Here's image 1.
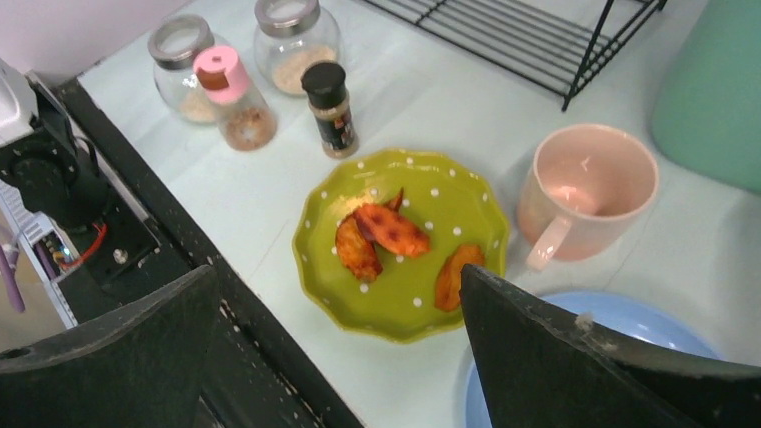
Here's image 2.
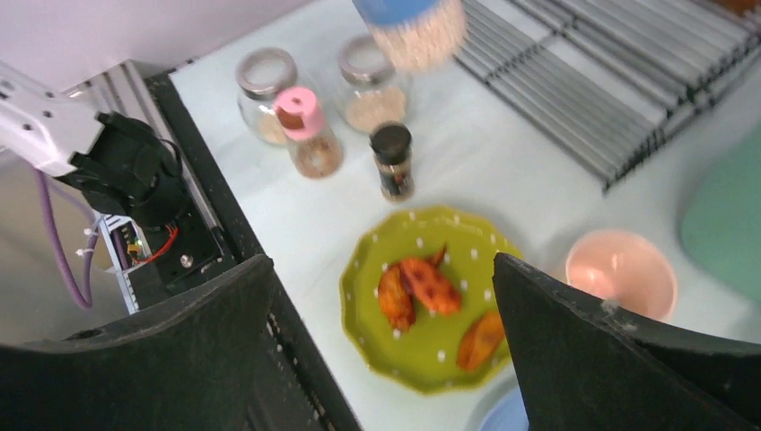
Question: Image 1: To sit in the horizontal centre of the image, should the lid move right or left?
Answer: right

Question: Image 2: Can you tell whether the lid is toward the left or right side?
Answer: left

